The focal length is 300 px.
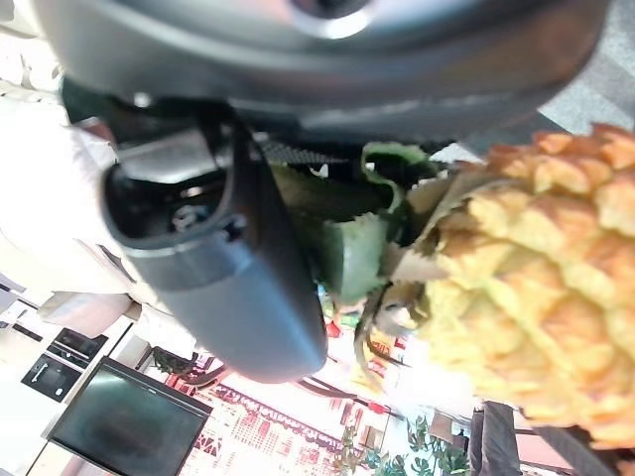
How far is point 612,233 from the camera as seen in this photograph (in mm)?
69

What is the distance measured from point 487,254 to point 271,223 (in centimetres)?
5.6

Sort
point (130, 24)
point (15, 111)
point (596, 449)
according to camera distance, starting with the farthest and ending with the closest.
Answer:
point (15, 111) → point (596, 449) → point (130, 24)

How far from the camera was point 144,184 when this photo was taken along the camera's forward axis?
59 millimetres

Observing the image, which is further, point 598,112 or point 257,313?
point 598,112

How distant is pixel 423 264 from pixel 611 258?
41 mm

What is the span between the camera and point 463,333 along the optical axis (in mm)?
82

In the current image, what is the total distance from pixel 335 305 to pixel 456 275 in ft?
0.117

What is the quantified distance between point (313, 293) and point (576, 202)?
7.1 centimetres

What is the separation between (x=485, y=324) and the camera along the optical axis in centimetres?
7.9

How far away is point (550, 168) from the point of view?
3.08 inches

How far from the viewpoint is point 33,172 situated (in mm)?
511

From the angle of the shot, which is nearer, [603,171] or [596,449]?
[603,171]

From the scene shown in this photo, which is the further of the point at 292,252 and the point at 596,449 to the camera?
the point at 596,449

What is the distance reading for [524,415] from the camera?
8.9 centimetres

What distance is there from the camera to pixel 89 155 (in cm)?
49.7

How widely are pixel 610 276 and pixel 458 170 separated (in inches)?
1.71

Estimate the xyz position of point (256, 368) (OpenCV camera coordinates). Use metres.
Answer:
(-0.017, 0.036, 0.088)

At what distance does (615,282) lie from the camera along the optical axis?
66mm

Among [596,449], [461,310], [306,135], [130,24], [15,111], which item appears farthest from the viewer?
[15,111]

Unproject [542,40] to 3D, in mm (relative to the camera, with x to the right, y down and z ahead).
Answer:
(33, -30, 42)

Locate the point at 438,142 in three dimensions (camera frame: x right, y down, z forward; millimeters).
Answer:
(28, -24, 66)

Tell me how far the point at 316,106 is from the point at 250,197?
21 millimetres
